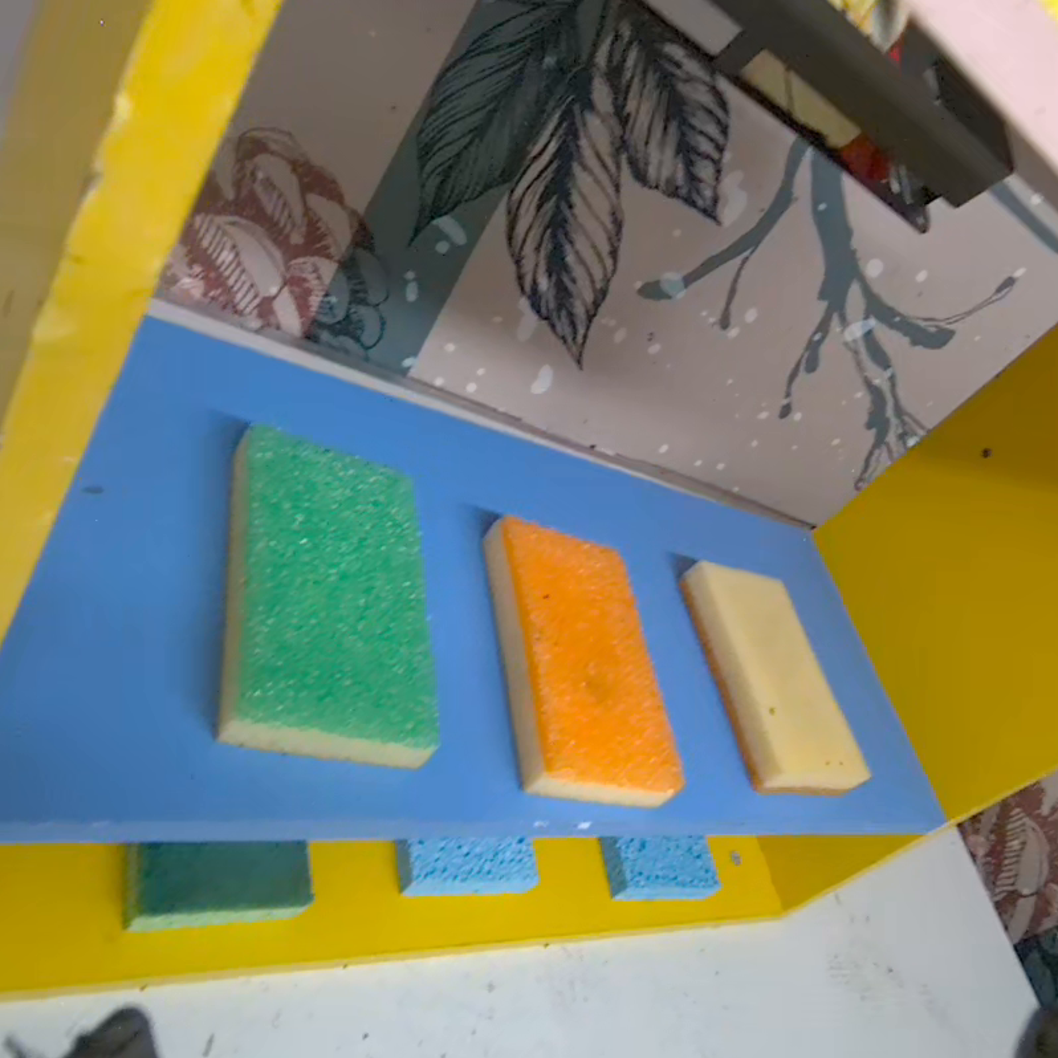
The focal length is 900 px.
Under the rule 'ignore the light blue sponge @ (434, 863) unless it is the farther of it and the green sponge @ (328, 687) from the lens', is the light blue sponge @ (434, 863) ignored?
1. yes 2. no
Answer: 2
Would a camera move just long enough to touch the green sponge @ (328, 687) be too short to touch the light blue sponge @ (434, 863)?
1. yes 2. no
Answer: 1
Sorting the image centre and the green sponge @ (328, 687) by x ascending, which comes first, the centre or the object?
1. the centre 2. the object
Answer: 2
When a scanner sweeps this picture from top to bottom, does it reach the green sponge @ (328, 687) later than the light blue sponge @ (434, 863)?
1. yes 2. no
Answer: 2
